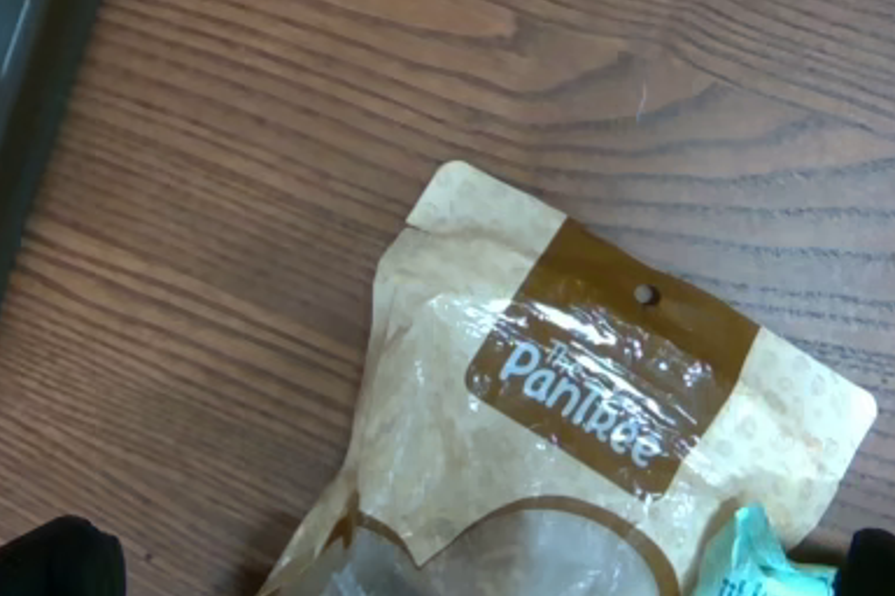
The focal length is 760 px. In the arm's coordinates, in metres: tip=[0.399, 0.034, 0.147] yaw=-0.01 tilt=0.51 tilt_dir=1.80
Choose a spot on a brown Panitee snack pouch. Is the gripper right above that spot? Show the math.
Brown Panitee snack pouch: at (586, 413)
Going straight down, the gripper lands at: (524, 428)
Error right in the image: about 0.018 m
Error up in the image: about 0.005 m
Image right, in the arm's axes = (cos(yaw), sin(yaw)) = (cos(-0.01), sin(-0.01)) = (1.000, -0.010)
Image up, in the arm's axes = (-sin(yaw), cos(yaw)) = (0.010, 1.000)
Move = error right * image right + error up * image up = 0.018 * (1.000, -0.010) + 0.005 * (0.010, 1.000) = (0.018, 0.005) m
New position = tip + move = (0.399, 0.034) + (0.018, 0.005) = (0.417, 0.039) m
Length of the move = sqrt(0.018^2 + 0.005^2) = 0.019 m
Lined up (within 0.02 m)? 0.019 < 0.02, so yes
